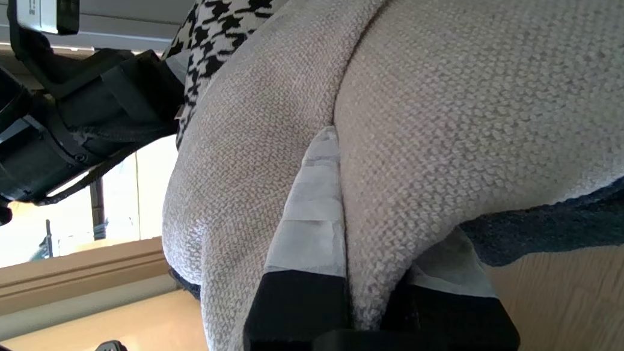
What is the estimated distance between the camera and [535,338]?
0.543 meters

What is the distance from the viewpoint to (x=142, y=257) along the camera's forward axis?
155.9 cm

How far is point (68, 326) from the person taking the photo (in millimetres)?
1384

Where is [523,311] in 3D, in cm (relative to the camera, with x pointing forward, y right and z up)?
(55.6, 30.6, -19.7)

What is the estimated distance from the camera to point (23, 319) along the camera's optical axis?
133.6cm

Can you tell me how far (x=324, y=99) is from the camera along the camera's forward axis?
0.451ft

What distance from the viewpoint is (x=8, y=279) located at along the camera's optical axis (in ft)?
4.404

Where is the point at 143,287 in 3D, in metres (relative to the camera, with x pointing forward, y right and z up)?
(1.558, -0.664, -0.441)

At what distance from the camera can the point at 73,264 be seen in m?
1.444

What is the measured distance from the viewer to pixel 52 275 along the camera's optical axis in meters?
1.400

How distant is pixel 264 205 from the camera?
0.140m
